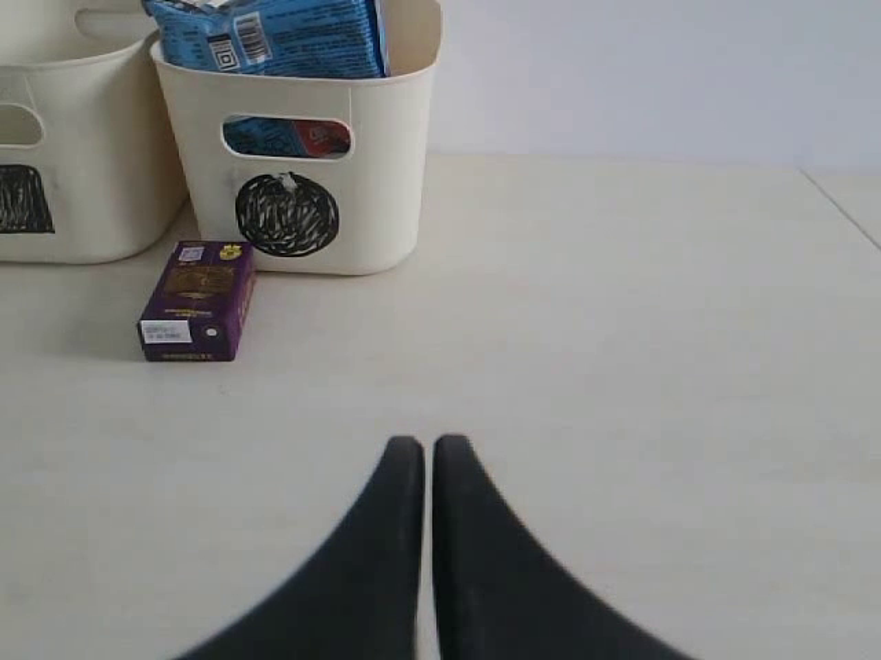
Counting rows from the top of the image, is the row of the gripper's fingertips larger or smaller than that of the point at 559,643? Smaller.
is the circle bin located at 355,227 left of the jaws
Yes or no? Yes.
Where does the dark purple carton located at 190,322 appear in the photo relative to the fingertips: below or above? Above.
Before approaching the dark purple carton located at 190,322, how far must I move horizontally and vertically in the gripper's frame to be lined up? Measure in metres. 0.135 to the left; 0.073 down
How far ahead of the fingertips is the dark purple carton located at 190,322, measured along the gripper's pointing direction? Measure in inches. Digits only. 10.0
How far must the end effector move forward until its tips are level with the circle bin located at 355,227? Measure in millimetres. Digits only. 335
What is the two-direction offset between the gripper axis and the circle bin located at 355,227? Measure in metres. 0.050 to the left; 0.039 down
